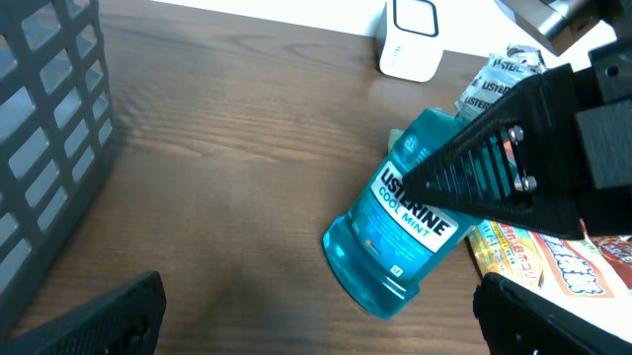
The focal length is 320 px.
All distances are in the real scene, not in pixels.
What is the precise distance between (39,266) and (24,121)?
0.094 metres

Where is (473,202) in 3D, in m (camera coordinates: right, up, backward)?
(0.072, -0.011, -0.147)

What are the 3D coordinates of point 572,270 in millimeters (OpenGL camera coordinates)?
(198, -72, -246)

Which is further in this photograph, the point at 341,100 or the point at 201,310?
the point at 341,100

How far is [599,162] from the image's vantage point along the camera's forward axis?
105mm

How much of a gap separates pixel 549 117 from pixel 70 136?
243 mm

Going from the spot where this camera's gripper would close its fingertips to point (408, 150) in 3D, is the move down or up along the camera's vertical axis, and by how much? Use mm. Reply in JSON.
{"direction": "up", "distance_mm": 49}

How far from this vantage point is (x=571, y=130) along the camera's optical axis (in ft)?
0.384

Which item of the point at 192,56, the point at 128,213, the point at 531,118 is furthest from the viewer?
the point at 192,56

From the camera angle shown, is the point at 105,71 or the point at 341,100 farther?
the point at 341,100

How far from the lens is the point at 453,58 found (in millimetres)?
600

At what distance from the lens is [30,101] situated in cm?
14.6

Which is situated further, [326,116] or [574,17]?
[326,116]

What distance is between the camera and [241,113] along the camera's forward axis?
0.358 m

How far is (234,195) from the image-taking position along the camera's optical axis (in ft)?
0.914

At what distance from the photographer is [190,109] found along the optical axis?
1.128ft

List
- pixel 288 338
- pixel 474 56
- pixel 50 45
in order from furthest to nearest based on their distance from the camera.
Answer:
pixel 474 56 → pixel 288 338 → pixel 50 45

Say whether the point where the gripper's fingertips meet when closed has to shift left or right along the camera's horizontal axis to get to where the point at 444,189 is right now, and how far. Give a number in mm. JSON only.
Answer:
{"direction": "right", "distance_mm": 63}

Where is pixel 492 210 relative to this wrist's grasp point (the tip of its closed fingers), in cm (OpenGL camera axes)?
(7.8, 1.9, -4.6)

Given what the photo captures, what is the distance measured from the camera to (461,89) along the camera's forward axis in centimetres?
51.7

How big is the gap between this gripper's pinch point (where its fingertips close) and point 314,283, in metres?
0.150

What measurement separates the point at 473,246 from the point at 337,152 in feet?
0.525

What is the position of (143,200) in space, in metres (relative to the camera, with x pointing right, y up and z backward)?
(-0.140, -0.018, -0.256)

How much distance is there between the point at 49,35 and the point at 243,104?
8.77 inches

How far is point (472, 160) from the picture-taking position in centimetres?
14.5

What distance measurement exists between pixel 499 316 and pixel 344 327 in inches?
6.09

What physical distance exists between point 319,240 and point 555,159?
0.589 ft
